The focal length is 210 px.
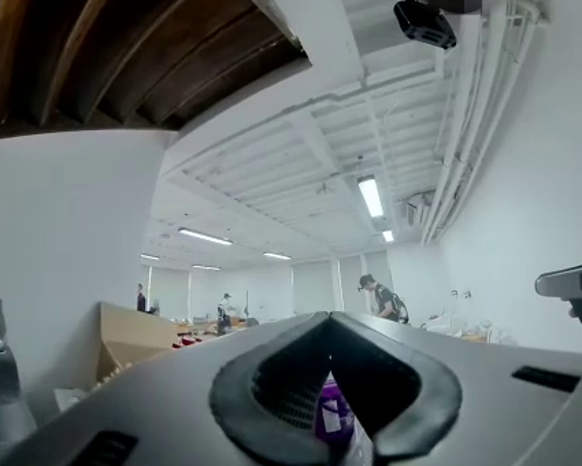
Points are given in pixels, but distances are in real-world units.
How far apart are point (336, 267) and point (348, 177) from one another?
294.8 cm

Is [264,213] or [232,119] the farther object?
[264,213]

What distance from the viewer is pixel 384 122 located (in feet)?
5.178

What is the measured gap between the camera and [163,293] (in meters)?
5.109

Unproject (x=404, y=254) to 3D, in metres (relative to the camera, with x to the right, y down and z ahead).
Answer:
(2.536, 0.529, 4.211)

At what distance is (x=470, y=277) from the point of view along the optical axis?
260.5 centimetres

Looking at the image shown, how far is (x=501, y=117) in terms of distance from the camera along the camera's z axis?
0.990 meters

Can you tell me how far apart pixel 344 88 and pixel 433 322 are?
15.690 feet

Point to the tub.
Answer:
(333, 415)

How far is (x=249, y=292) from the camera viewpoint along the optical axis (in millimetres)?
5121

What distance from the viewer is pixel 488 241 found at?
1.834 m

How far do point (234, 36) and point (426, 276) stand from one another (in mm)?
4957

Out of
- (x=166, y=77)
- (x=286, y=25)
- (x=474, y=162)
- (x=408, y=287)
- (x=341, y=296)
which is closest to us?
(x=286, y=25)

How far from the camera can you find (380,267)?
4.434 m

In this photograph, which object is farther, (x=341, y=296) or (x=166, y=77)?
(x=341, y=296)

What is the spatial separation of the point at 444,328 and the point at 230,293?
4851 millimetres

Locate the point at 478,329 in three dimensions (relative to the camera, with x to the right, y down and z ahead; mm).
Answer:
(2472, 1424, 2015)

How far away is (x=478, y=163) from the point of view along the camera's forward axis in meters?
1.426
